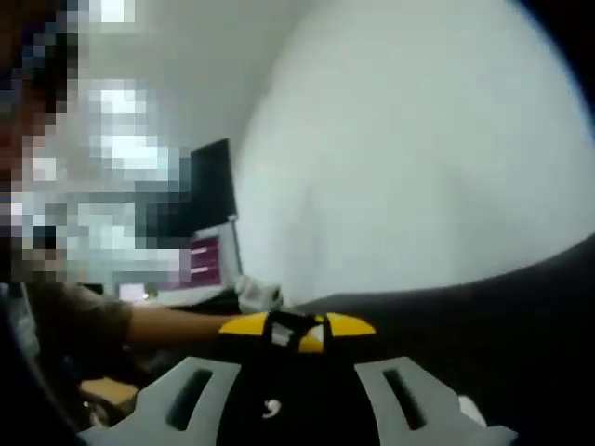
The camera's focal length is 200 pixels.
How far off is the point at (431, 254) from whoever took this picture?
0.452 m.
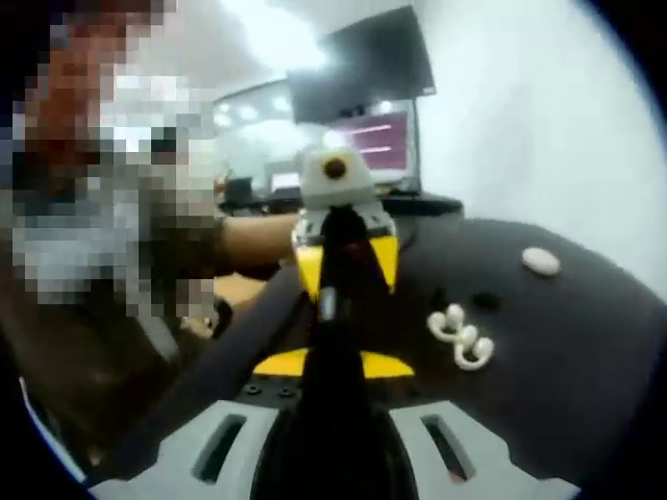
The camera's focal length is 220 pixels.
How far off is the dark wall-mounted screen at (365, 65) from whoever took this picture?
0.543 m.
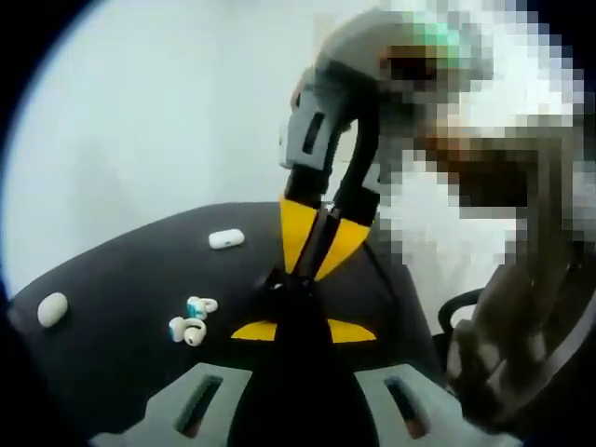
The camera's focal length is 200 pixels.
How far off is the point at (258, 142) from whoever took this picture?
0.711 m.
